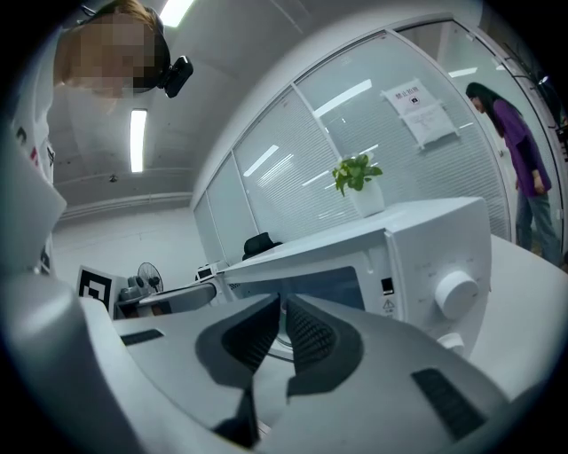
> Which is closer to the camera if you compare the spot at pixel column 370, row 191 and the spot at pixel column 208, row 222? Answer in a sentence.
Depth-wise, of the spot at pixel column 370, row 191 and the spot at pixel column 208, row 222, the nearer is the spot at pixel column 370, row 191.
> Which is closer to the camera if you compare the spot at pixel column 286, row 119 and the spot at pixel column 176, row 163? Answer in a sentence.
Depth-wise, of the spot at pixel column 286, row 119 and the spot at pixel column 176, row 163, the nearer is the spot at pixel column 286, row 119.
> Which is closer to the camera if you compare the spot at pixel column 214, row 170 and the spot at pixel column 339, row 248? Answer in a sentence.
Depth-wise, of the spot at pixel column 214, row 170 and the spot at pixel column 339, row 248, the nearer is the spot at pixel column 339, row 248.
> What's the depth to the spot at pixel column 272, row 262? Answer in a sentence.
From where the picture was taken, the spot at pixel column 272, row 262 is about 8.1 inches away.
> How much distance lies between the spot at pixel column 214, row 170 and the spot at pixel column 286, row 119, point to point? Answer in a sentence.
The 3D distance between the spot at pixel column 214, row 170 and the spot at pixel column 286, row 119 comes to 56.8 inches.
